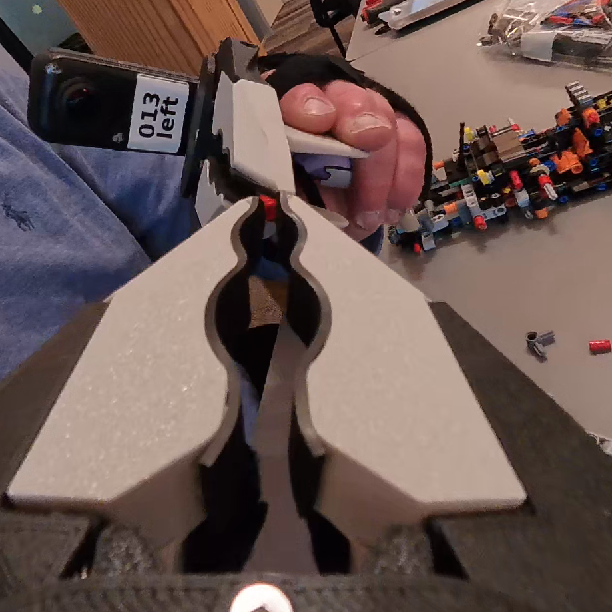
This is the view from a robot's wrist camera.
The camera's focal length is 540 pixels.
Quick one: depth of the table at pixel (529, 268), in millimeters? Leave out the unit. 363
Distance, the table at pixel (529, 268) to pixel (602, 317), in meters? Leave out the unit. 0.059
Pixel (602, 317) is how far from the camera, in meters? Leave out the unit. 0.317
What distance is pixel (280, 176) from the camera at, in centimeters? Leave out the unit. 15.8
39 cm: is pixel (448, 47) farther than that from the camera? yes
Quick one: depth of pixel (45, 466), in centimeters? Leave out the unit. 6.7
